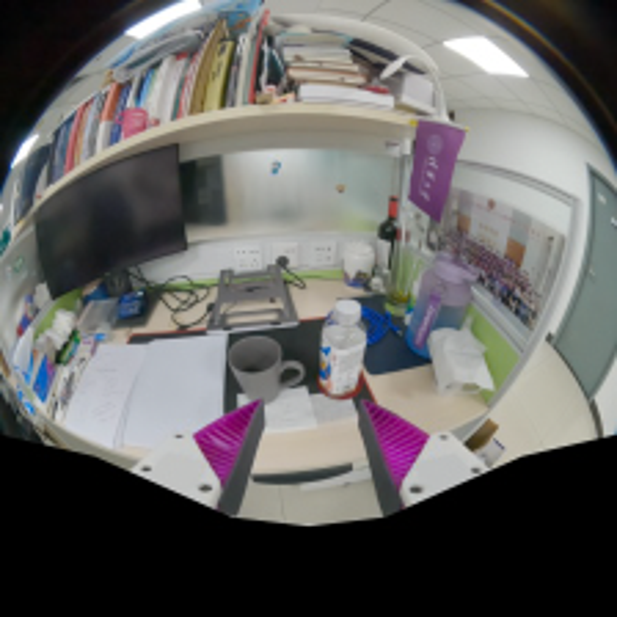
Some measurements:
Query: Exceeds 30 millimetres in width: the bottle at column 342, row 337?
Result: yes
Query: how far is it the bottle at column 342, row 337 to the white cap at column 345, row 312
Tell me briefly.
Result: 38 millimetres or so.
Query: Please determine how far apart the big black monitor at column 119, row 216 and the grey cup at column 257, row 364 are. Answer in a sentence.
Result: It comes to 547 millimetres.
